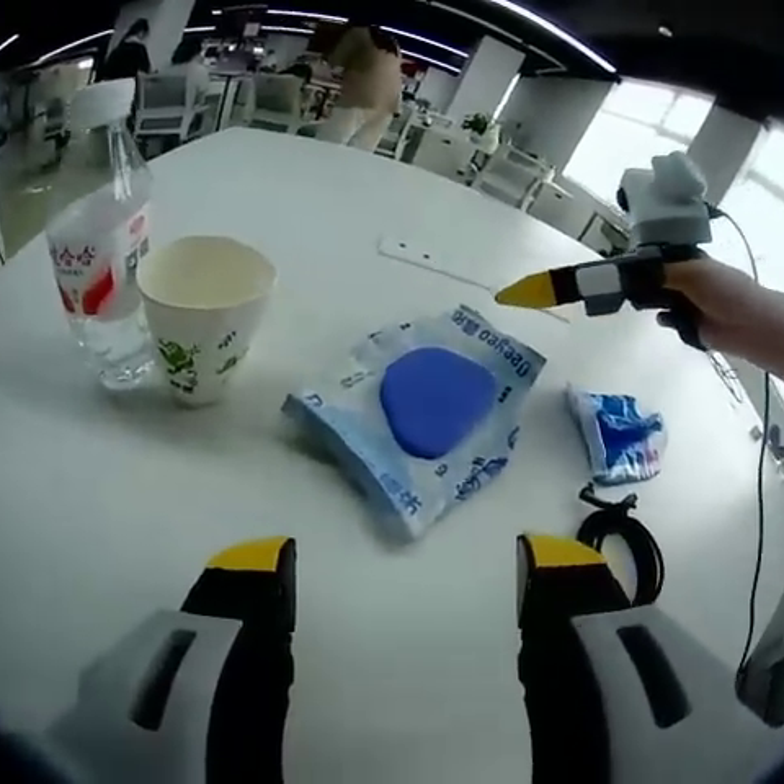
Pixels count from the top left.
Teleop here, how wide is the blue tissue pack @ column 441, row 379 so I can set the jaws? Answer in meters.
0.135

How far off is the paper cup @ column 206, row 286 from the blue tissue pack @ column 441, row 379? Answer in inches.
6.9

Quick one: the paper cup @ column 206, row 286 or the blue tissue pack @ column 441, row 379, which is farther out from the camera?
blue tissue pack

